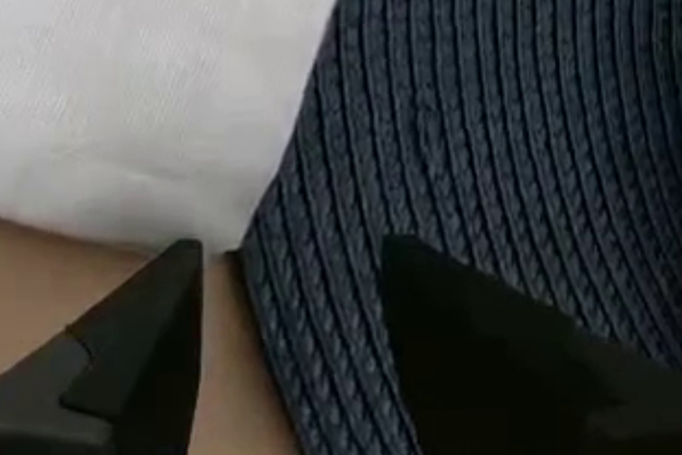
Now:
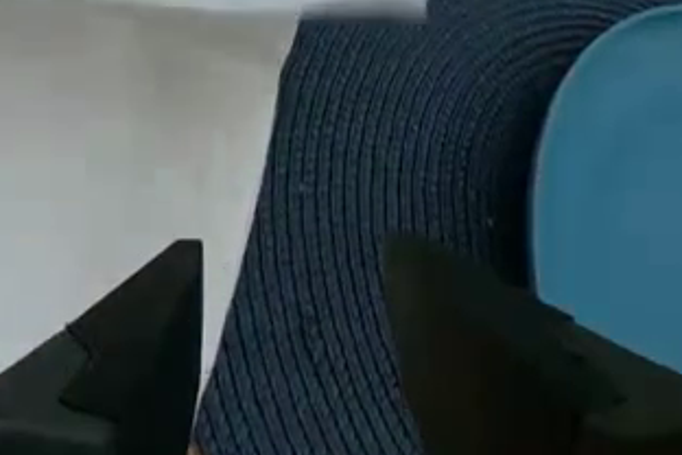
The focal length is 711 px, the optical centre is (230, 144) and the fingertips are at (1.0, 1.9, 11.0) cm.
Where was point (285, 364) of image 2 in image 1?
[385, 175]
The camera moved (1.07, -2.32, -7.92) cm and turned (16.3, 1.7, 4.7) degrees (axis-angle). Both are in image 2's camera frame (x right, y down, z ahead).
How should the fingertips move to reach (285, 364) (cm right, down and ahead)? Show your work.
Match in image 1: (385, 175)
Lens distortion: small
With the camera's turn undone = (385, 175) rotated by (-16.3, -1.7, -4.7) degrees = (381, 372)
Parallax in x = 381 - 285 = 96 px
Pixels from centre = 381 - 230 = 151 px
Depth = (focal length * move right - pixels from centre * move ahead) / parallax = (711 * 1.07 - 151 * (-7.92)) / 96 = (760.77 - (-1195.92)) / 96 = 1956.69 / 96 = 20.4 cm
Right of the camera = (x - centre x) * depth / focal length = (285 - 230) * 20.4 / 711 = 1.6 cm
Down from the camera = (y - centre y) * depth / focal length = (364 - 144) * 20.4 / 711 = 6.3 cm
From the fingertips = (right, down, depth) - fingertips = (1.6, 6.3, 20.4) - (1.0, 1.9, 11.0) = (0.6, 4.4, 9.4) cm
If I closed now, would that point be between the fingertips? no
